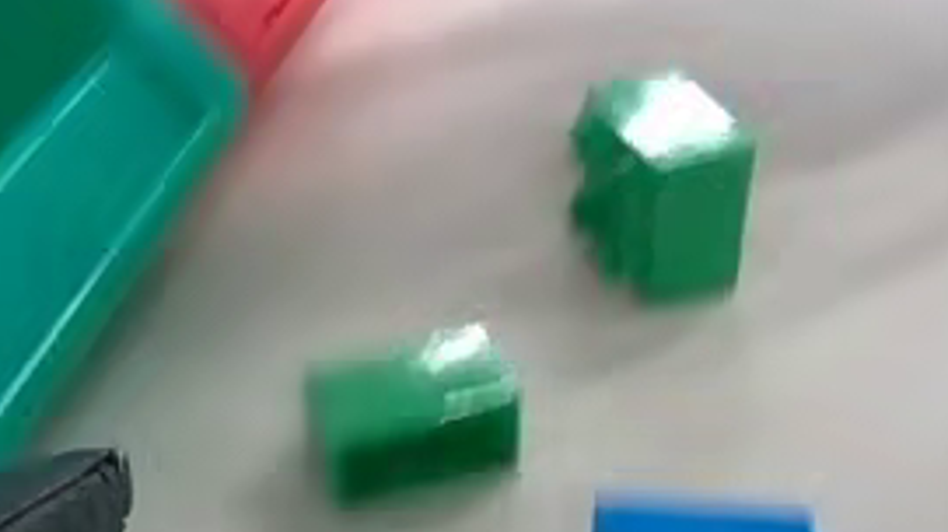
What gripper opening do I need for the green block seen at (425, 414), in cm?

2.3 cm

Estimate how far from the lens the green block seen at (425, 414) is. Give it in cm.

22.7 cm

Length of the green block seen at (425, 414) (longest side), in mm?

34 mm

